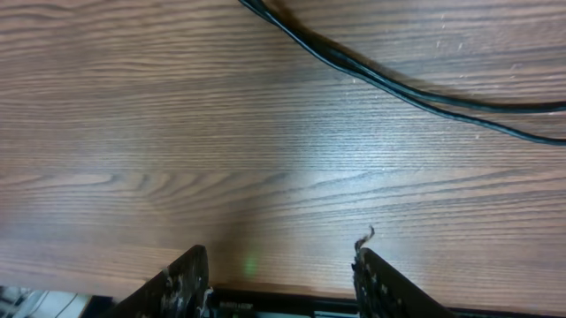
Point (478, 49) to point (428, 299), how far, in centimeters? 16.8cm.
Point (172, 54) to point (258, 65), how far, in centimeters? 6.4cm.
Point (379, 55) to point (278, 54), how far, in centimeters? 6.6cm.
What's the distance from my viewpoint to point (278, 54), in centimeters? 19.3cm.
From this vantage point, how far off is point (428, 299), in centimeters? 6.1cm.
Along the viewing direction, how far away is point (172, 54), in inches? 8.1in.
